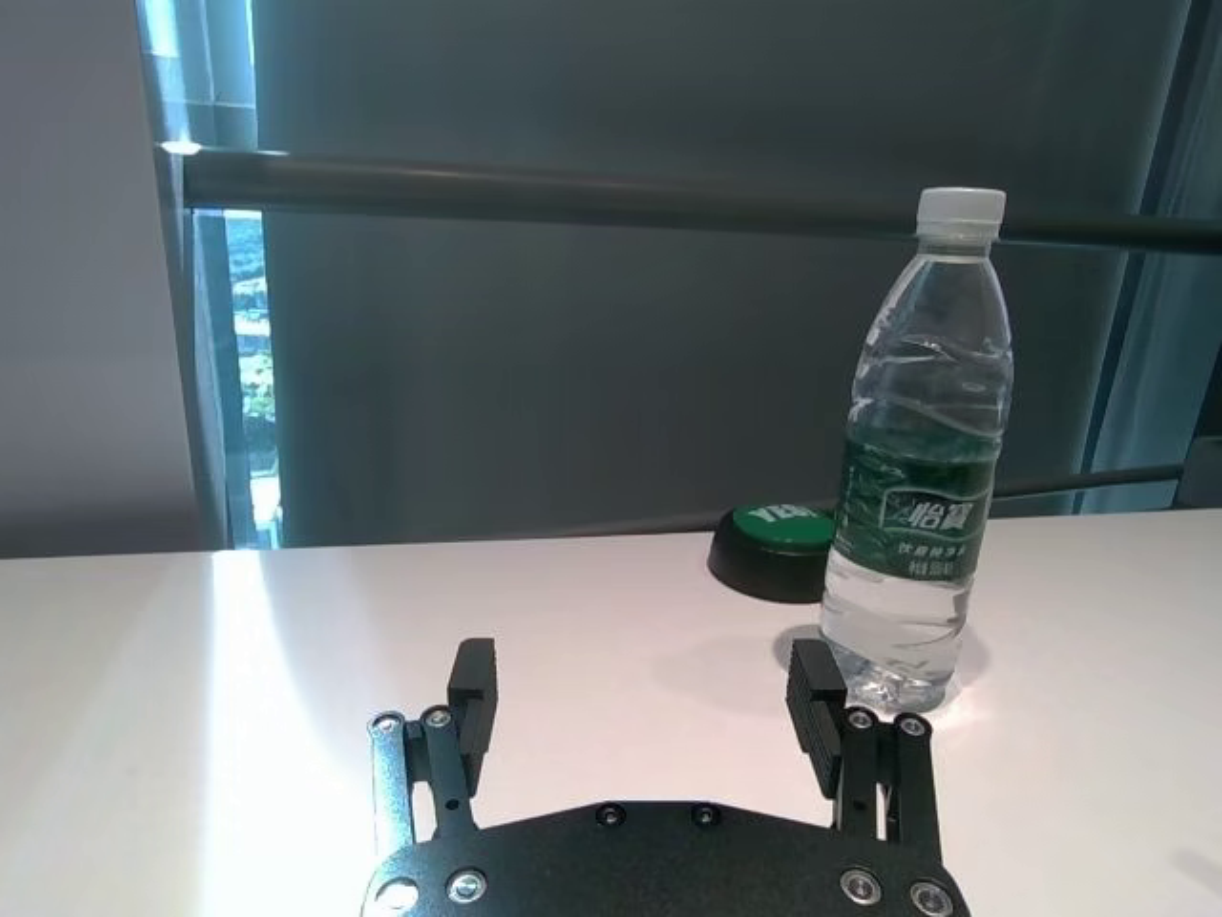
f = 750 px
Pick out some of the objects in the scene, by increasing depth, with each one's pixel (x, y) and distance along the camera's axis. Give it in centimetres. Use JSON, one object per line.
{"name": "clear plastic water bottle", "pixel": [932, 386], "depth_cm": 28.9}
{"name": "green and black button", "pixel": [774, 553], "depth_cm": 43.2}

